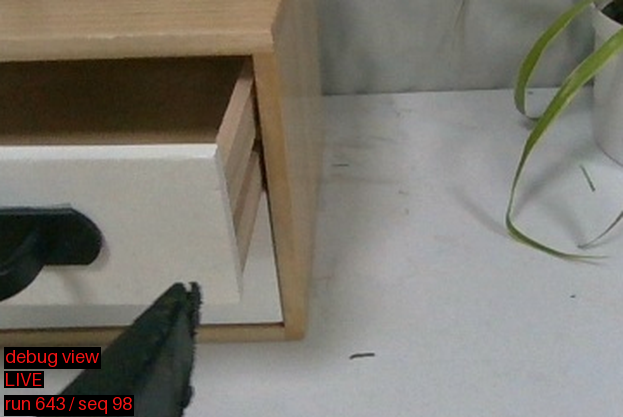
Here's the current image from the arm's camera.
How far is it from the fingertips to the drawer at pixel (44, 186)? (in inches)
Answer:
8.3
